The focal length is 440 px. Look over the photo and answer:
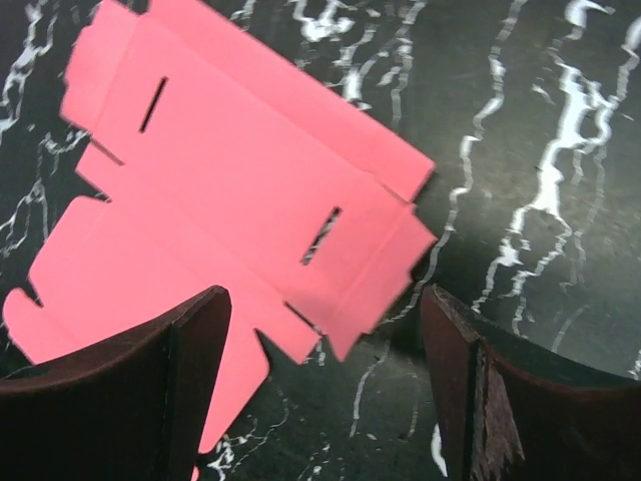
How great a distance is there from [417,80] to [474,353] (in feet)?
0.501

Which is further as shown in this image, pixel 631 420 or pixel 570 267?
pixel 570 267

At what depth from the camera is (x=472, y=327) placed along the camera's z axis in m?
0.100

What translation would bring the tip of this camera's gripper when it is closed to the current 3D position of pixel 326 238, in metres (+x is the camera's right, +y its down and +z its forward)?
(0.002, -0.020, 0.064)

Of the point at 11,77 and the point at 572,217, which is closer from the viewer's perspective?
the point at 572,217

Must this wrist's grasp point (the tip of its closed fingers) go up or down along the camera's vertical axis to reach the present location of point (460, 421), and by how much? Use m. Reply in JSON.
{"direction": "down", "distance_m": 0.023}

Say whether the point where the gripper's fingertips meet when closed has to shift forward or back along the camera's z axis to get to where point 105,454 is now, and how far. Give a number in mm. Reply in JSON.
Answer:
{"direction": "back", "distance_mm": 76}

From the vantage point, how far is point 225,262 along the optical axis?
23.7 centimetres

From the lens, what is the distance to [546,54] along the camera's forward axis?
18.4cm

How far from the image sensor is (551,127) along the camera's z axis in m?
0.184

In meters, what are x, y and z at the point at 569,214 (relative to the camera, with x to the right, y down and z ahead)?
(0.109, -0.011, 0.182)

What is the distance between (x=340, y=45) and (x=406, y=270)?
115mm

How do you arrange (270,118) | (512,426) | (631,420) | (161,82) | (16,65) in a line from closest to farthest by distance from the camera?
(631,420)
(512,426)
(270,118)
(161,82)
(16,65)

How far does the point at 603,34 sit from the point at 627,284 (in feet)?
0.349

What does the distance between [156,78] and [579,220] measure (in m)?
0.230

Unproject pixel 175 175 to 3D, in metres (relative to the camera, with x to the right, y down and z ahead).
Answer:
(-0.081, -0.036, 0.248)

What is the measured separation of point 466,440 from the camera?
0.094 m

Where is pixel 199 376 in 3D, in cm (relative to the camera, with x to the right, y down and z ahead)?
(-3.2, 3.7, 11.8)

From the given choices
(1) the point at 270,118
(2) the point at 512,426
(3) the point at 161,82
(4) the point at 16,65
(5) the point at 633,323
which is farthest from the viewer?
(4) the point at 16,65

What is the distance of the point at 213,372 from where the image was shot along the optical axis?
133 mm

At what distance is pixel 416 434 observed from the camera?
207 mm

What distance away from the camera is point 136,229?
0.257 metres

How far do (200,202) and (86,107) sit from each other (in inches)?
3.68

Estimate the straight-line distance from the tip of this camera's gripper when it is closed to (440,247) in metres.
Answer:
0.078

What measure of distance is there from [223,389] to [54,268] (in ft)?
0.431

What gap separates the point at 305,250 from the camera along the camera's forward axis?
8.61 inches

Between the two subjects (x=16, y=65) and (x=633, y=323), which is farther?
(x=16, y=65)
